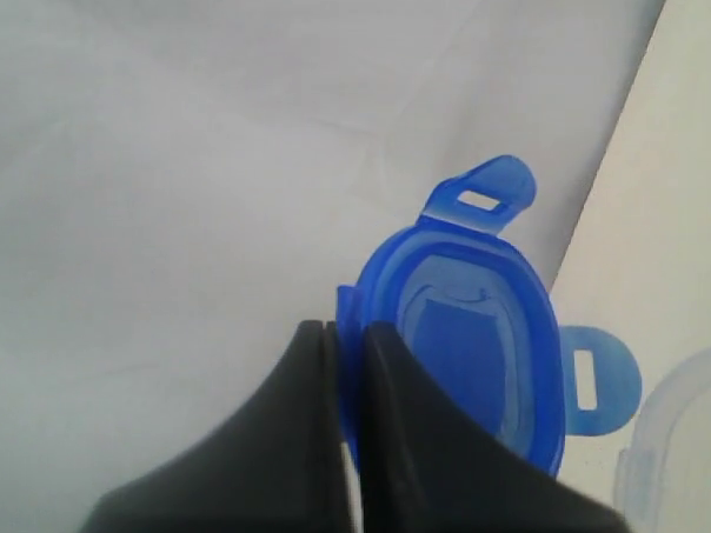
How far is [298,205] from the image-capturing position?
0.396m

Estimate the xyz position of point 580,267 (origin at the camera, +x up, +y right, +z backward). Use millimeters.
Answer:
(-1, 169, -437)

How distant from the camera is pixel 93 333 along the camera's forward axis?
1.165 ft

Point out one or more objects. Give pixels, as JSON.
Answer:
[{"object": "blue lid", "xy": [476, 346]}]

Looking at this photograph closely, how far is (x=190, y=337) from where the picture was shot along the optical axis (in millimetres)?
378

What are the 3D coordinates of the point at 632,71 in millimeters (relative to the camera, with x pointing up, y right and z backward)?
(160, 226, -471)

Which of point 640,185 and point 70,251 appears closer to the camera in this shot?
point 70,251

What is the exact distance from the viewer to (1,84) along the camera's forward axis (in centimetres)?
32.9

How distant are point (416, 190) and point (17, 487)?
0.313 m

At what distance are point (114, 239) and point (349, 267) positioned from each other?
15.5 cm

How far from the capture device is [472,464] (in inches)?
2.75

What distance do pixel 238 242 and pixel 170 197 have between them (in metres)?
0.052

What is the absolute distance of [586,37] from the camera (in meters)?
0.461

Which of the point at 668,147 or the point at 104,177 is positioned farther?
the point at 668,147

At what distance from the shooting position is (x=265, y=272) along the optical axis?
0.392 metres

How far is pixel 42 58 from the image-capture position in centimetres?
33.5

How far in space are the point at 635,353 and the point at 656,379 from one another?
2.2 cm
